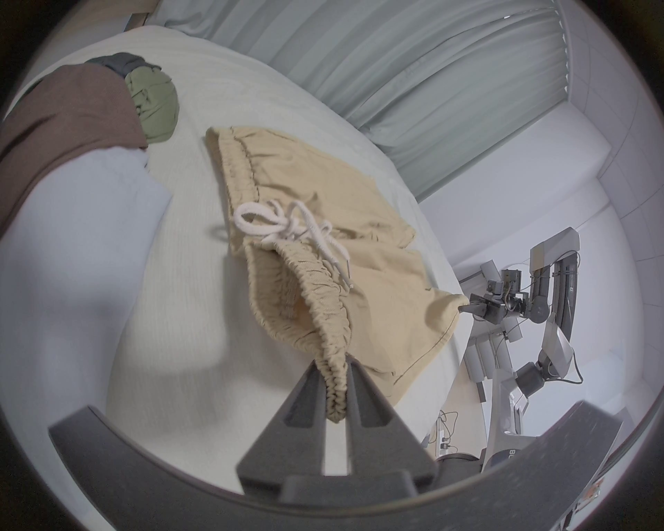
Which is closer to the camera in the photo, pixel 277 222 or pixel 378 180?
pixel 277 222

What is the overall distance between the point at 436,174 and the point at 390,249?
6.440 ft

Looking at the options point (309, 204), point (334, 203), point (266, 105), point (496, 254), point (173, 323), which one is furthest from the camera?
point (496, 254)

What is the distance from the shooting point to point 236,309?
0.12 meters

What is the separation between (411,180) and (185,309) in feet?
6.85

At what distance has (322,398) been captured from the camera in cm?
6.0

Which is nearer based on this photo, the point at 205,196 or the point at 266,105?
the point at 205,196

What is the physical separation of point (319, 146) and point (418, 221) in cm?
61.0

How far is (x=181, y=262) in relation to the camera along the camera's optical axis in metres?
0.11

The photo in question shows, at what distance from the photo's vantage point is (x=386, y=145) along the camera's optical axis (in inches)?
49.95

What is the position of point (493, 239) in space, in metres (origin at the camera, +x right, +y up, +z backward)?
(1.902, 0.308, -1.653)

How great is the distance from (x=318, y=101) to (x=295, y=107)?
589 mm

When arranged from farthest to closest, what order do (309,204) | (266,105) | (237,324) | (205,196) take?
1. (266,105)
2. (309,204)
3. (205,196)
4. (237,324)

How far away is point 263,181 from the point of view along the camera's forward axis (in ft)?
0.54

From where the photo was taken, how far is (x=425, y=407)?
0.736 ft

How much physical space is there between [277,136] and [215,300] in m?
0.26

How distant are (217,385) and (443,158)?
2.16m

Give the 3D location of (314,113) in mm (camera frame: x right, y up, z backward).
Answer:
(-66, 566, -541)

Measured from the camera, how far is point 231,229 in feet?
0.48

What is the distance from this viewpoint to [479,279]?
1913 millimetres

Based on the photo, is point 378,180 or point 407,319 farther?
point 378,180

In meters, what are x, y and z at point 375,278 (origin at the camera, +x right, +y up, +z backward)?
(0.060, -0.018, -0.247)

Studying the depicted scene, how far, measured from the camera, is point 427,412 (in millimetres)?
223
